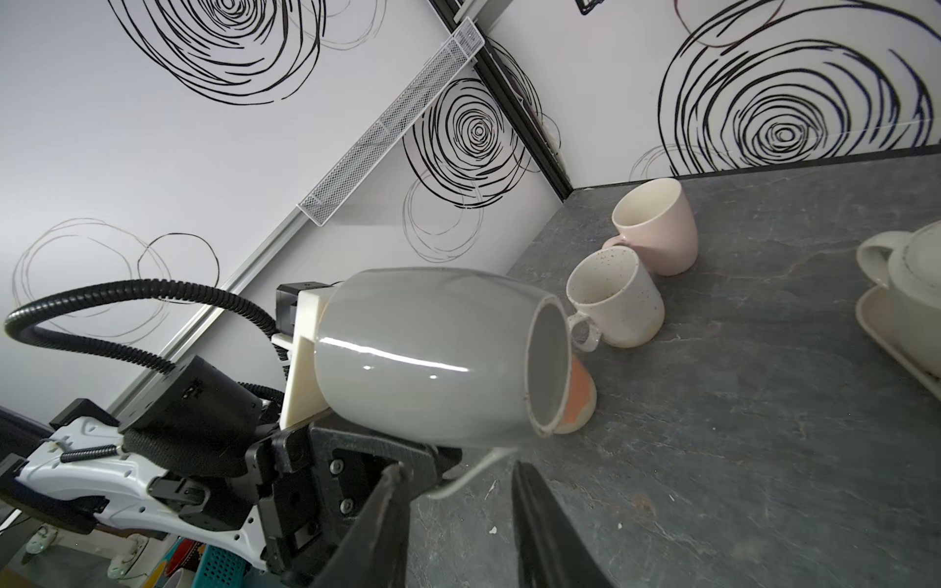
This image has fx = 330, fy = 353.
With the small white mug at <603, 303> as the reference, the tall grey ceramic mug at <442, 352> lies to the left in the picture.
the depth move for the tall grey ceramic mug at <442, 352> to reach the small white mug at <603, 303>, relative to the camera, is farther
